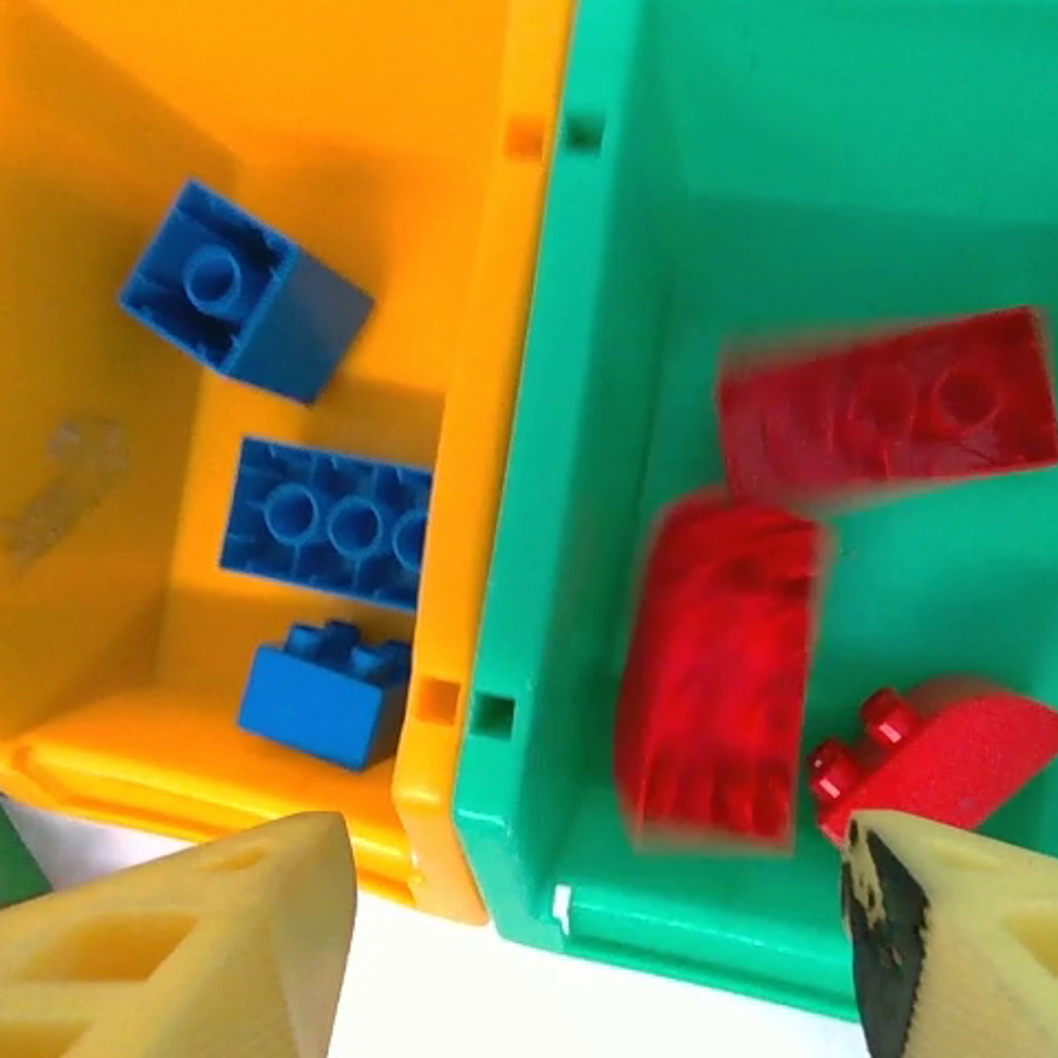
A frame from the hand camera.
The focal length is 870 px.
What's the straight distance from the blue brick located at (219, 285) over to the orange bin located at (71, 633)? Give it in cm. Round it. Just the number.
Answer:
9
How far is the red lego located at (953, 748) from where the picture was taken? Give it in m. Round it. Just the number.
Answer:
0.16
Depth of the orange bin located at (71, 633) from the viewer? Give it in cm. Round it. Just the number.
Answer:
20
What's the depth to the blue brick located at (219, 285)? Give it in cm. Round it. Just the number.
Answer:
19
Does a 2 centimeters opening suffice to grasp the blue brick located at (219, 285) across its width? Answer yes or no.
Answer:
no
